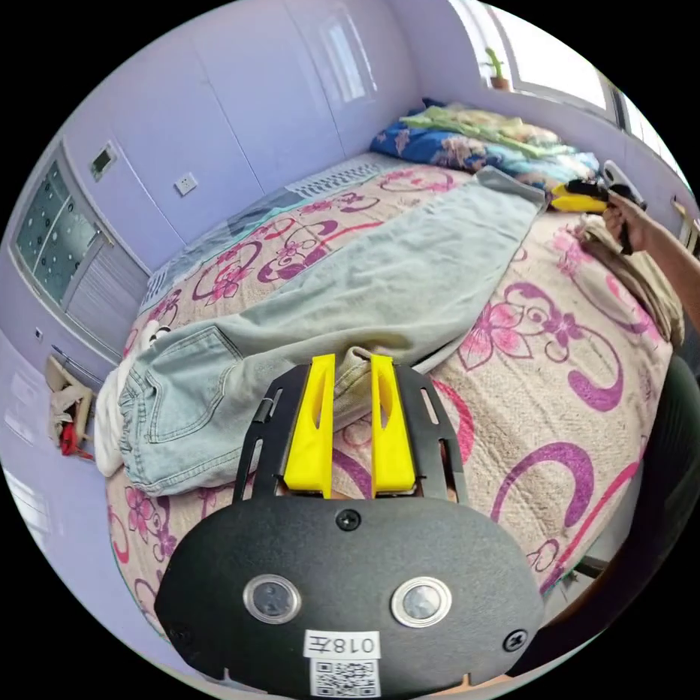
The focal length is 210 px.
Input: Does the camera see point (283, 218) at a greater distance than point (319, 180)? Write 1 for yes and 0 for no.
Output: 0
Input: Checking: how far is point (481, 508) from my camera right now, in millimeters? Roughly is fine.
Output: 154 mm.
Input: point (505, 517) or point (277, 183) nearer to camera
Output: Point (505, 517).
Input: In this picture, how far from the camera is point (358, 431), in millimeters? Roughly is fine.
Output: 249 mm.
Input: depth of point (224, 496)
[millimeters] Roughly is fine.
Output: 231 mm.
Input: How distant is point (505, 517) from point (481, 508), in millimeters? Roughly is fine.
Output: 34 mm.
